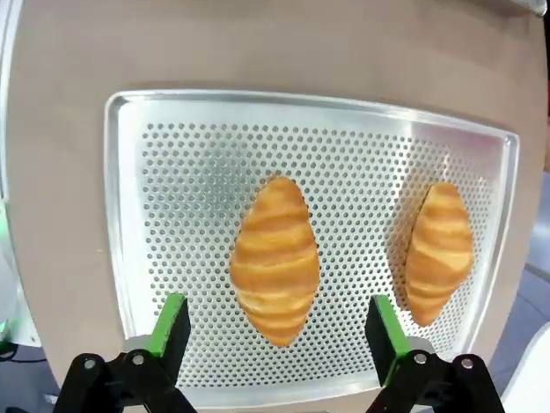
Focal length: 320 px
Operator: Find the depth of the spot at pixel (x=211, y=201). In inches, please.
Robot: ~9.8 in
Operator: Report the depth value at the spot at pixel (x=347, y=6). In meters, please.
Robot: ~0.231 m
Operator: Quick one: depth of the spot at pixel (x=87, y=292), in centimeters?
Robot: ~24.9 cm
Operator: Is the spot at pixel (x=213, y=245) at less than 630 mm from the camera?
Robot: yes
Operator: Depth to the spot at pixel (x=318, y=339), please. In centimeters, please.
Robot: ~29.7 cm
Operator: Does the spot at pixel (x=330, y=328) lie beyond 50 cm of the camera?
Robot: no
